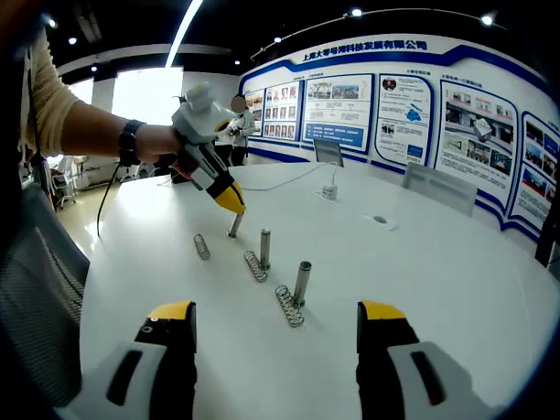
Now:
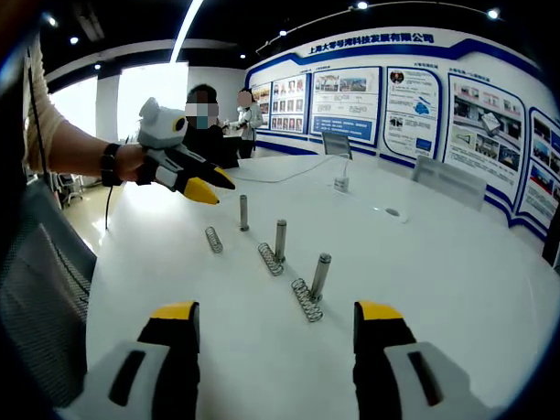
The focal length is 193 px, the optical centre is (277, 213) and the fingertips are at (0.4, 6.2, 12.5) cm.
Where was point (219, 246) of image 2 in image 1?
[206, 253]
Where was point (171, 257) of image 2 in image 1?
[161, 263]
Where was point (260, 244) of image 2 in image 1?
[246, 252]
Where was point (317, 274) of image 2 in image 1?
[298, 281]
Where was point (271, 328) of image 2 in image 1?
[255, 332]
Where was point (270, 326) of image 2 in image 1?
[254, 330]
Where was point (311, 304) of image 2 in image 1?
[293, 309]
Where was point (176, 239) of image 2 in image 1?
[165, 245]
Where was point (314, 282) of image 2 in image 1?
[296, 288]
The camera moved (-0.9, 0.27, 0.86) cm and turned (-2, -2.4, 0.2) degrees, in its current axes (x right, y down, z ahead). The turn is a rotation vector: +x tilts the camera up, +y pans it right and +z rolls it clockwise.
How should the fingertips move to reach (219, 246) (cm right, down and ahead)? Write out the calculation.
In image 1: (206, 253)
Lens distortion: small
Corrected for the turn = (206, 253) rotated by (2, 2.4, -0.2) degrees = (216, 246)
Disparity in x = 216 − 219 = -3 px, too small to triangulate
Estimated depth ≈ 25.5 cm
Right of the camera ≈ -8.0 cm
Down from the camera ≈ 4.5 cm
From the fingertips = (right, down, depth) − fingertips = (-8.0, 4.5, 25.5) − (0.4, 6.2, 12.5) = (-8.4, -1.7, 13.0) cm
Would closing now pinch that exact spot? no
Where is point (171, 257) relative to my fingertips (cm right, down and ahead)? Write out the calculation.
In image 1: (161, 263)
Lens distortion: too large to triangulate
Estimated depth ≈ 23.5 cm
Right of the camera ≈ -14.6 cm
Down from the camera ≈ 6.1 cm
From the fingertips = (right, down, depth) − fingertips = (-14.6, 6.1, 23.5) − (0.4, 6.2, 12.5) = (-15.0, -0.1, 11.0) cm
Would closing now pinch that exact spot? no
